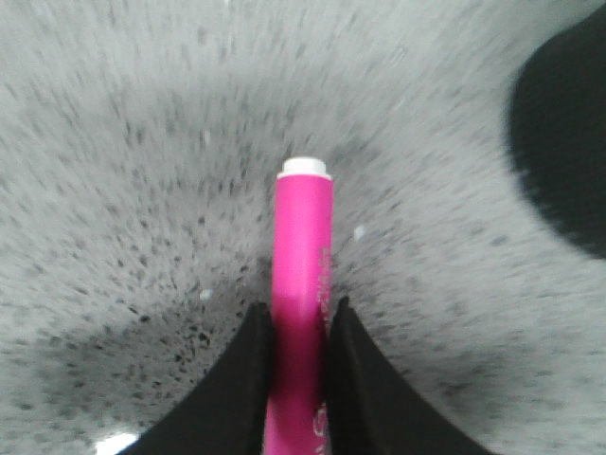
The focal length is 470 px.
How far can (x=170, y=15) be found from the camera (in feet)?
0.493

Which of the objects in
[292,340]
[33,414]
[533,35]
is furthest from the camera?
[533,35]

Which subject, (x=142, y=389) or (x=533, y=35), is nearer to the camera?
(x=142, y=389)

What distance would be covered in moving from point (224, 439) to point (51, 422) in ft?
0.316

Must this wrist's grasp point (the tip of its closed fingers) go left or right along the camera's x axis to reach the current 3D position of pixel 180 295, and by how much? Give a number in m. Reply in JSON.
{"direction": "left", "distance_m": 0.036}

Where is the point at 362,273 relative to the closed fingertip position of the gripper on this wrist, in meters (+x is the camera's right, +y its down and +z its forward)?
(0.019, -0.013, 0.030)

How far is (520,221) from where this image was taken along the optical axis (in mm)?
153

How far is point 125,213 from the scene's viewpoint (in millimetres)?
141

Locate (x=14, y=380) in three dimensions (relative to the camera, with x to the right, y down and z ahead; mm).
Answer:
(-81, 48, 133)

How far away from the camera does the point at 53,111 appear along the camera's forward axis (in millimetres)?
143

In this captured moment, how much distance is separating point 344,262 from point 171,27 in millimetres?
92

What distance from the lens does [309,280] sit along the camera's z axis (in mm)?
110

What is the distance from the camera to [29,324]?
0.135 metres

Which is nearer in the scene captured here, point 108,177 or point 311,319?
point 311,319

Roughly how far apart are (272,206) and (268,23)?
2.37 inches

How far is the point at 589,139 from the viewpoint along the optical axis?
123 mm

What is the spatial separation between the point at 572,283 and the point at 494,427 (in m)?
0.052

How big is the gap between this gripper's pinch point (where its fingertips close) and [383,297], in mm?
39

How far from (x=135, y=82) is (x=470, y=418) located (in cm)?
14.6

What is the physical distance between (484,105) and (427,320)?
0.073m

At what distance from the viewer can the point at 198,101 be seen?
0.485ft

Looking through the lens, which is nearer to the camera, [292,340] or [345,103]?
[292,340]

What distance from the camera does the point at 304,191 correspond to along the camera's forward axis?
0.113 m

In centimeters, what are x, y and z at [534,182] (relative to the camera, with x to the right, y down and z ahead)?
(7.2, -0.8, 14.7)

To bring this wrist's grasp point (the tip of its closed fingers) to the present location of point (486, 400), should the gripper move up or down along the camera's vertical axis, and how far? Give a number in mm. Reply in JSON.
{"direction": "down", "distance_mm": 26}

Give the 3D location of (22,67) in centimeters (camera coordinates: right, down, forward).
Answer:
(-8.6, -4.3, 14.4)

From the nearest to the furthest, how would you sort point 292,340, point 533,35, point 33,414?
point 292,340, point 33,414, point 533,35
